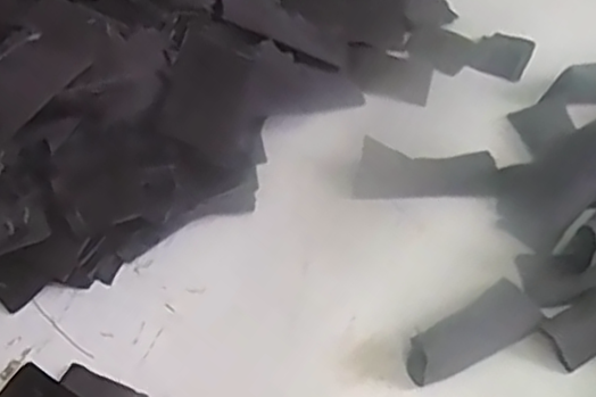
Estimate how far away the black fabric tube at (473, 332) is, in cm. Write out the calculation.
Edges: (409, 377), (529, 298)
Actual span ~ 9.2 cm
Span in the image = sqrt((529 - 409)**2 + (377 - 298)**2) = 144 px
Focal length ~ 770 px
Distance = focal length * actual span / span in the image = 770 * 9.2 / 144 = 49.2 cm
